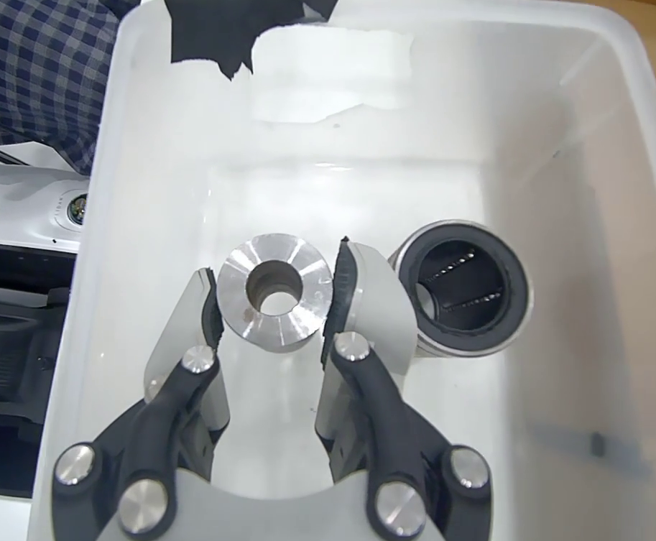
**Question:** Between the spot at column 562, row 42 and the spot at column 234, row 396, what's closest to the camera?
**Answer:** the spot at column 562, row 42

**Question:** Which one's further back, the spot at column 205, row 156 or the spot at column 626, row 187?
**Answer:** the spot at column 205, row 156

**Question:** For the log: distance between the spot at column 100, row 281 and the spot at column 234, row 396?
**Answer:** roughly 9.7 cm

**Question:** How much is the distance from the spot at column 205, row 156 to the spot at column 626, row 187?
**Answer:** roughly 19.8 cm

